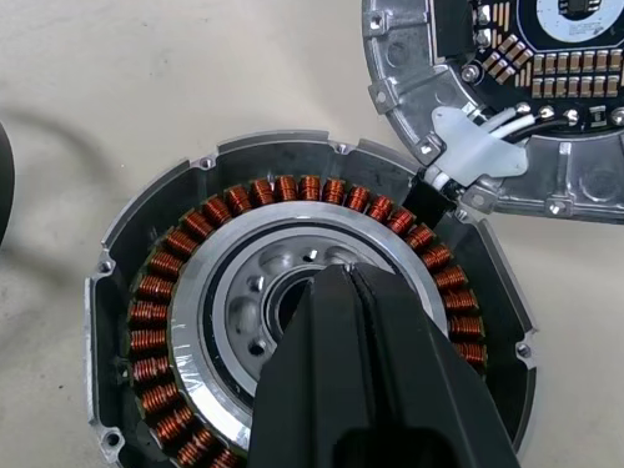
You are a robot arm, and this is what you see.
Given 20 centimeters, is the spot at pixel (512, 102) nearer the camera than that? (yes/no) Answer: Yes.
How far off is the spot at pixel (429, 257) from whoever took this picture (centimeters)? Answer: 11.7 centimeters.
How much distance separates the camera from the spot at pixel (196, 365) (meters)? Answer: 0.096 meters.
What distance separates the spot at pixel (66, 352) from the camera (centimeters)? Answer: 11.4 centimeters.
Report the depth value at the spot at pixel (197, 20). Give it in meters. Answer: 0.173 meters.
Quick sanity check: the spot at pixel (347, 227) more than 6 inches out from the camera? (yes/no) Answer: No.
